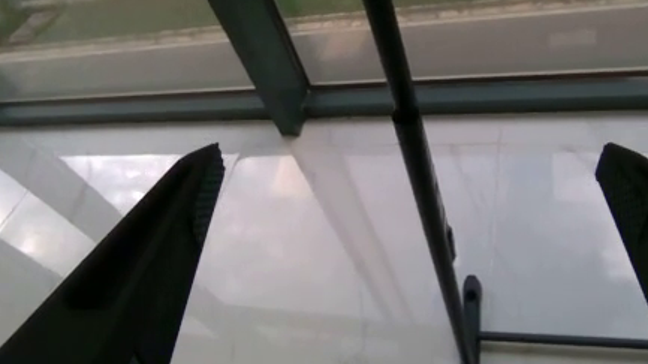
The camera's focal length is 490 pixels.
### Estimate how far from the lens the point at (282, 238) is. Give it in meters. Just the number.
1.099

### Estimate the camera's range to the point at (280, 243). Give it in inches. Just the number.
43.0

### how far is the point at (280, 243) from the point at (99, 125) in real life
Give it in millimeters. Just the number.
747

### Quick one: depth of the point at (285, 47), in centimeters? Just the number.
114.7

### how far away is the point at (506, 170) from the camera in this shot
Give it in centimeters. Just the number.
104.5

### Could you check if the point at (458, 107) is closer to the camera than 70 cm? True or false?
False

